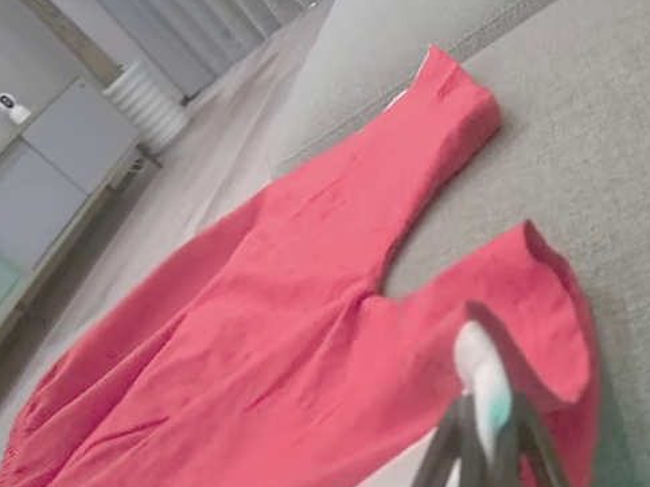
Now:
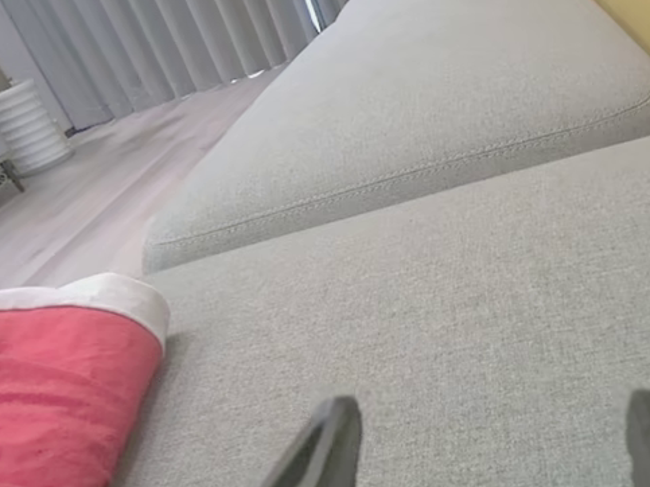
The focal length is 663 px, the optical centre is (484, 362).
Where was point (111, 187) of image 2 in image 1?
[232, 141]
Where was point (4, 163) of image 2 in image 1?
[140, 145]
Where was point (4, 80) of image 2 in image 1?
[116, 67]
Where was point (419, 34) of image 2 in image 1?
out of view
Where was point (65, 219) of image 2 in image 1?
[203, 182]
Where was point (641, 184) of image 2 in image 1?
out of view
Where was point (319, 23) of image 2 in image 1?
out of view
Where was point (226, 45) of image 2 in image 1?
out of view
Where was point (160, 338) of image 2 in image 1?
hidden
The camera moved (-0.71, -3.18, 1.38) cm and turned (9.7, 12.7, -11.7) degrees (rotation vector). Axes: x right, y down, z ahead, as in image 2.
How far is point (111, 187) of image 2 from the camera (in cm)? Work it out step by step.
Same point in image 1: (232, 141)
Lens distortion: small
Corrected for the turn = (232, 141) rotated by (-9.7, -12.7, 11.7) degrees = (109, 179)
Disparity in y = 179 − 187 = -8 px, too small to triangulate
Depth ≈ 238.3 cm
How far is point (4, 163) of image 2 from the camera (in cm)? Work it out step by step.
Same point in image 1: (140, 145)
Lens distortion: too large to triangulate
Depth ≈ 282.4 cm
